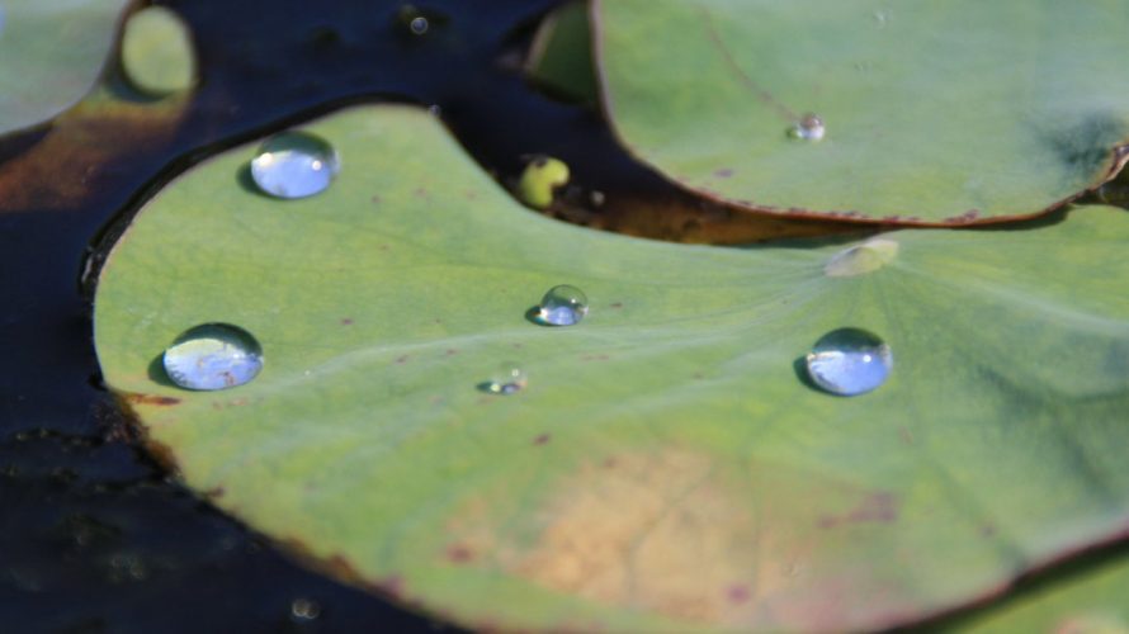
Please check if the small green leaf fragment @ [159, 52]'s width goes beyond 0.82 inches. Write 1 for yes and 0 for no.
0
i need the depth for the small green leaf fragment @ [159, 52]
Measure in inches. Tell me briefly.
8.6 inches, roughly.
